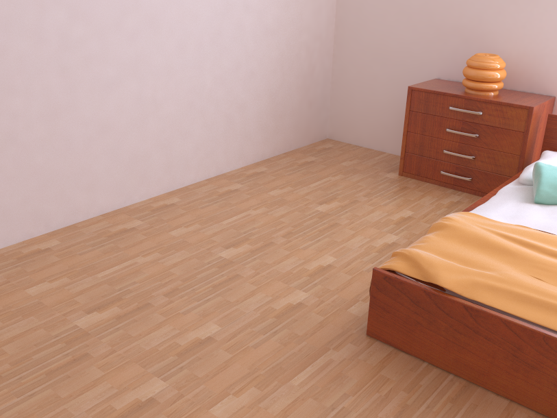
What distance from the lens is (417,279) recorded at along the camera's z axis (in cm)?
227

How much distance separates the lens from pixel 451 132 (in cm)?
388

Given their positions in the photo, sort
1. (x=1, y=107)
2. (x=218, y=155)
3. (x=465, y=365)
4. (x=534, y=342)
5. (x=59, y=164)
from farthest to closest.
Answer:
(x=218, y=155) > (x=59, y=164) > (x=1, y=107) > (x=465, y=365) > (x=534, y=342)

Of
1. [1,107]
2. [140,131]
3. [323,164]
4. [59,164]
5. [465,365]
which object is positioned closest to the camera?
[465,365]

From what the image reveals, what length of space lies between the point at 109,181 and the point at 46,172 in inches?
15.9

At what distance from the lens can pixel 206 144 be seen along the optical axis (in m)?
3.93

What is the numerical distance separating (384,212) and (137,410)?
2027 millimetres

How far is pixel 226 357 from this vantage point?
7.39 ft

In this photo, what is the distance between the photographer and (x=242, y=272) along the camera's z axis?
2855mm

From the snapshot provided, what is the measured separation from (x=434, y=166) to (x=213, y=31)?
1.67m

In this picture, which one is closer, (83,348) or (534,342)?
(534,342)

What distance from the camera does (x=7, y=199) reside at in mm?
2955

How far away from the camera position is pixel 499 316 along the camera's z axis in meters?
2.02

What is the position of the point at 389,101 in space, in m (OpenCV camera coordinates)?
(0.84, -0.81, 4.56)

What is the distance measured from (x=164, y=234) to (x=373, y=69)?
2234 millimetres

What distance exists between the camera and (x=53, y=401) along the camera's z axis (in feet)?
6.58

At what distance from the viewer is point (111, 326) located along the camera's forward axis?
7.91 feet

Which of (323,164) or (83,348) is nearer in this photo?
(83,348)

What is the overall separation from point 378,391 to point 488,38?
275 cm

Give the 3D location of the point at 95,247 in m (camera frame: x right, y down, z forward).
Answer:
(-0.91, 0.19, 3.04)

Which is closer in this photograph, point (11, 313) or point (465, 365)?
point (465, 365)

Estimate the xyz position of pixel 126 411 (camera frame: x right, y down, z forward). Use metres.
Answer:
(-0.49, 0.65, 1.97)

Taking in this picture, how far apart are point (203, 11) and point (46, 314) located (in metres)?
2.02
